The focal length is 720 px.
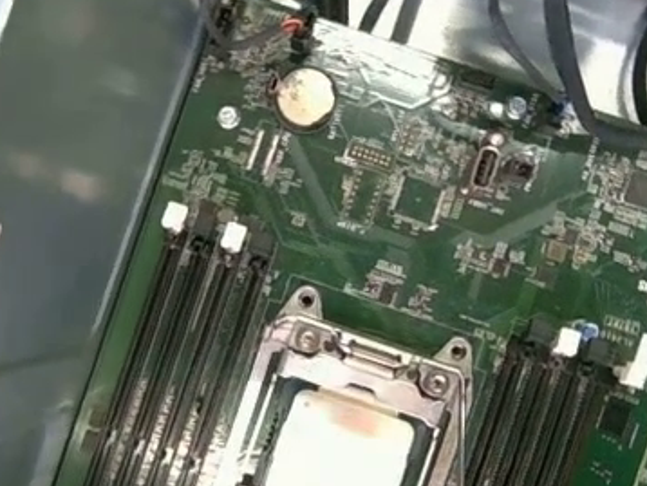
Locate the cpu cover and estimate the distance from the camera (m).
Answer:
(365, 360), 0.243 m

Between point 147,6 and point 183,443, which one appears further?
point 183,443

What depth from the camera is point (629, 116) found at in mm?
270

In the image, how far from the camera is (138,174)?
234mm

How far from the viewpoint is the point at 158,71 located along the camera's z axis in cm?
21.9

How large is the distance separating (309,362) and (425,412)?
0.140 ft

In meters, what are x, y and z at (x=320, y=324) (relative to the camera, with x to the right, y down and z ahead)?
(-0.001, 0.028, 0.245)

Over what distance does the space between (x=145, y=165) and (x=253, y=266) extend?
1.96 inches

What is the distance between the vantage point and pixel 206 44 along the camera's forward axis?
0.255 metres

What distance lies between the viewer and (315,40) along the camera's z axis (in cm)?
25.6

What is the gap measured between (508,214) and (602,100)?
60mm

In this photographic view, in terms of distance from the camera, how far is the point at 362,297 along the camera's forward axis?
25.0 cm

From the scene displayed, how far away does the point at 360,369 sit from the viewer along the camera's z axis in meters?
0.243

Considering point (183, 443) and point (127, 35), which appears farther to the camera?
point (183, 443)

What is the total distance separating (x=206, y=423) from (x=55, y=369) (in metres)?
0.057

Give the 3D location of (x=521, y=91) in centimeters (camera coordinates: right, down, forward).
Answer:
(7.0, -5.3, 25.7)

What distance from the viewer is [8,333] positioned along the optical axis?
6.69 inches

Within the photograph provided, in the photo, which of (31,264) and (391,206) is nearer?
(31,264)
